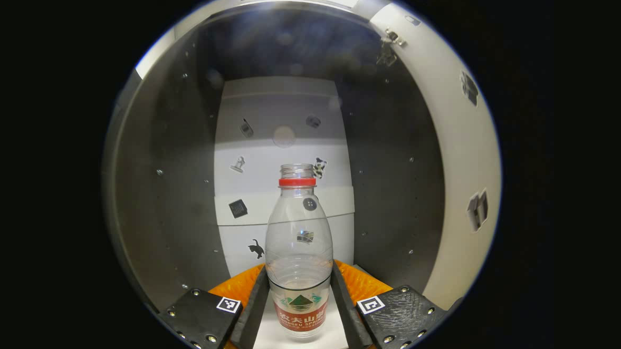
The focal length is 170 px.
Of the spot at pixel 182,271 and the spot at pixel 391,148, the more remote from the camera is the spot at pixel 391,148.
The depth of the spot at pixel 177,231 is 16.0 cm.
Relative to the camera, the spot at pixel 220,93 sits at a depth of 35.8 cm.
In this image, the depth of the spot at pixel 395,94 is roughly 22.9 cm.
Seen from the camera, the spot at pixel 164,152 lies at a depth of 15.0 cm.
In camera coordinates, the spot at pixel 312,183 has a depth of 12.4 cm.
